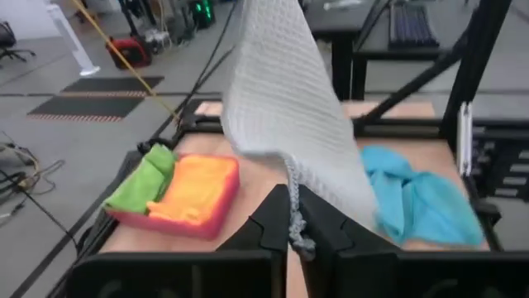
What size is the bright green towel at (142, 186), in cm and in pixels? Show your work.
Physical size ~ 16.6 cm
Edges: (122, 210), (172, 153)
Size in pixels = sqrt((172 - 122)**2 + (210 - 153)**2) = 76 px
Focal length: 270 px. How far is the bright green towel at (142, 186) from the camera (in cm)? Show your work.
Depth = focal length * physical size / size in pixels = 270 * 16.6 / 76 = 59.0 cm
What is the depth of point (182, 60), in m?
3.748
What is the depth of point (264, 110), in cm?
14.3
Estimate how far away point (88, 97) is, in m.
3.237
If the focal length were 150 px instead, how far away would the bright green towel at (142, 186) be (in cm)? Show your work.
Depth = focal length * physical size / size in pixels = 150 * 16.6 / 76 = 32.8 cm
